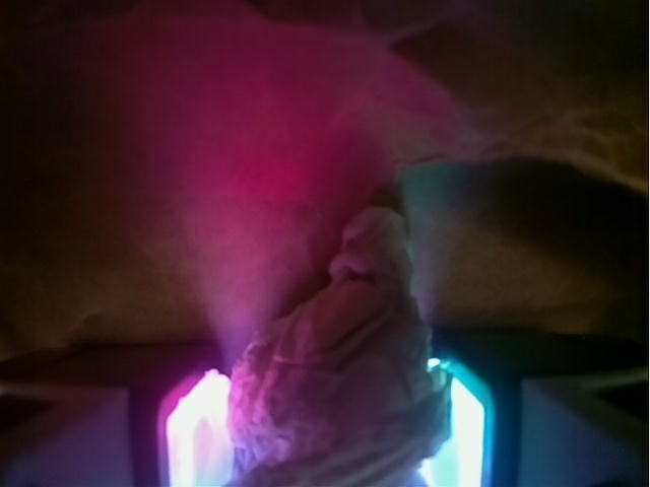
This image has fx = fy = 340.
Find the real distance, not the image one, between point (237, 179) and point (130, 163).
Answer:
About 0.021 m, straight-line.
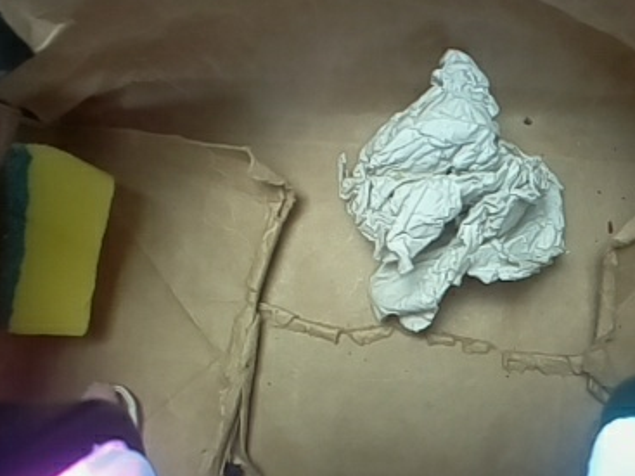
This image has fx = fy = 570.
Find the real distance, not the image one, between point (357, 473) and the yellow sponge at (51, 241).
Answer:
About 0.114 m, straight-line.
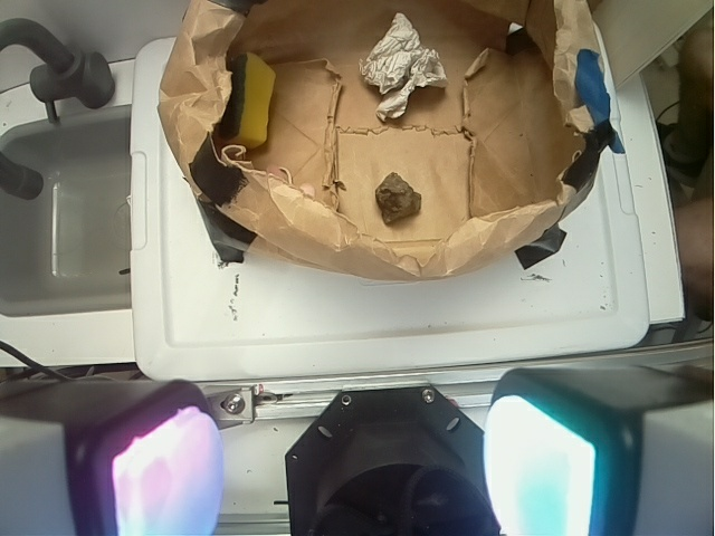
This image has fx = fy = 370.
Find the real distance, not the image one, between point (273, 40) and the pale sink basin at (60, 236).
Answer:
About 0.288 m, straight-line.
